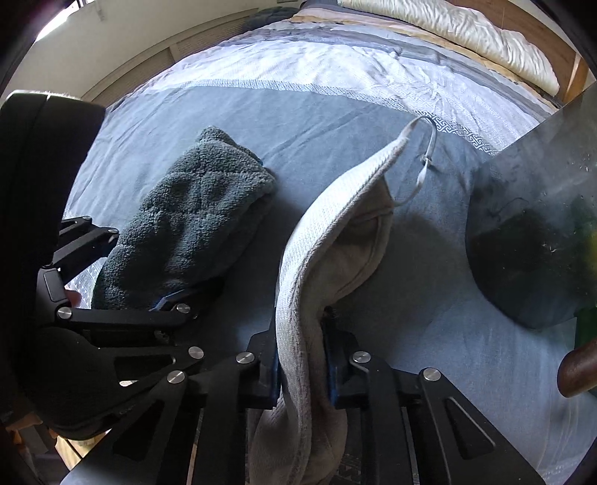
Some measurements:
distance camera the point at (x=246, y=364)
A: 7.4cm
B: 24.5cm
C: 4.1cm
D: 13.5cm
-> A
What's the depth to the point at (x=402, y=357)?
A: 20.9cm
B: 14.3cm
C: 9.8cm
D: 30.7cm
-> C
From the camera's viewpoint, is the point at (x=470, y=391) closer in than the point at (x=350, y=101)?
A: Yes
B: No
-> A
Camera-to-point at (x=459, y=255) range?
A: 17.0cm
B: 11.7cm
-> B
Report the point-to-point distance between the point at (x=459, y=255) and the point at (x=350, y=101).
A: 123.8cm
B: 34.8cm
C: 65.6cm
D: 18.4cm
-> D
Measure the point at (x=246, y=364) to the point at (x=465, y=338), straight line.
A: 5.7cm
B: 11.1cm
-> B
